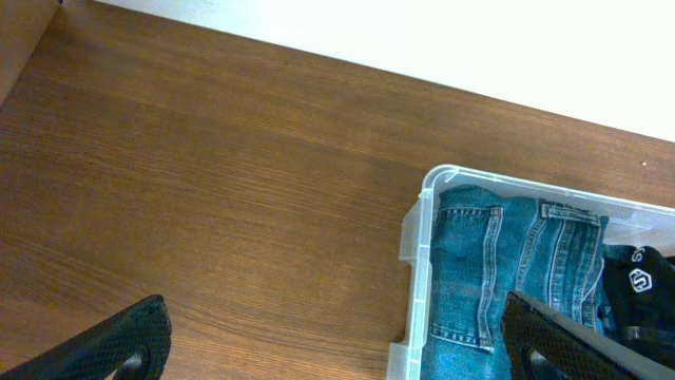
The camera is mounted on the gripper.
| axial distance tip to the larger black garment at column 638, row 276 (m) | 0.22 |
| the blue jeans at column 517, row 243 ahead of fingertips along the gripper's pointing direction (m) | 0.22 |
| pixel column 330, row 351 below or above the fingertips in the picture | below |
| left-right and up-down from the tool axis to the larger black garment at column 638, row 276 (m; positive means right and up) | 0.32, -0.17 |
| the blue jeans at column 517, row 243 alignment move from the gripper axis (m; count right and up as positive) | 0.19, -0.13 |
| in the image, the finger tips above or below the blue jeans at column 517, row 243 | below |
